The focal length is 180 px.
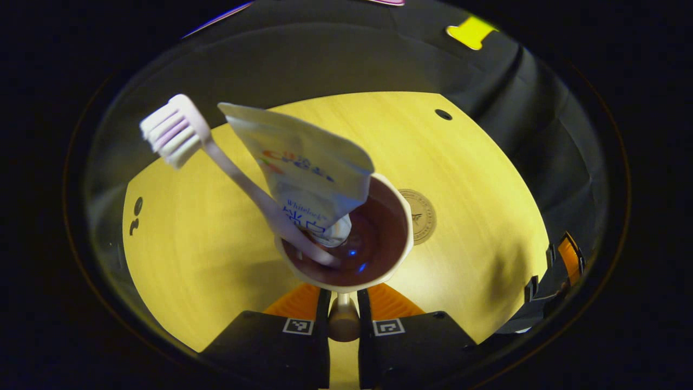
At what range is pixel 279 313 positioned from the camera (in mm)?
72

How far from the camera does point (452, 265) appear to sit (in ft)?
0.67

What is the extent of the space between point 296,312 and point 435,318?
7.6 cm

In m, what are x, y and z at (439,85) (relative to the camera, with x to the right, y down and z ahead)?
(0.276, -0.381, 0.348)

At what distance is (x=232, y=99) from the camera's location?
217 millimetres

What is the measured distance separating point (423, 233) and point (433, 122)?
294mm

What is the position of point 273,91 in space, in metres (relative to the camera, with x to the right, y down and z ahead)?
(-0.138, -0.230, 0.247)

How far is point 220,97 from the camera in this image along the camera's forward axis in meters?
0.19

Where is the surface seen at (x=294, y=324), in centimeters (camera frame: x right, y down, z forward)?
(-2.5, 6.9, 6.1)

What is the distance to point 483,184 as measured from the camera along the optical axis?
271mm

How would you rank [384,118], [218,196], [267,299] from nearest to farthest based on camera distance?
[267,299] < [218,196] < [384,118]

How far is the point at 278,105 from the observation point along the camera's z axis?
0.30m

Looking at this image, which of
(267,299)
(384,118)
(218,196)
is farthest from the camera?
(384,118)

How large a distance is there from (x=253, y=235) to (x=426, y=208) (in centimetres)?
24.6

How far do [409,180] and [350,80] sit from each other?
26.8cm

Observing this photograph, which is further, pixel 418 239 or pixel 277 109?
pixel 277 109

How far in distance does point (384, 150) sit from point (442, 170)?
0.367 ft

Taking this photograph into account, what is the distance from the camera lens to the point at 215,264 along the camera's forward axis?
171 millimetres

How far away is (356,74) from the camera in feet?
0.88

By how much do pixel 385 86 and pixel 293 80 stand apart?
0.22 metres

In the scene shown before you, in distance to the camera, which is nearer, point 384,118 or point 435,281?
point 435,281

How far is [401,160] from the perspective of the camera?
0.878 feet

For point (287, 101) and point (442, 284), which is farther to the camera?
point (287, 101)
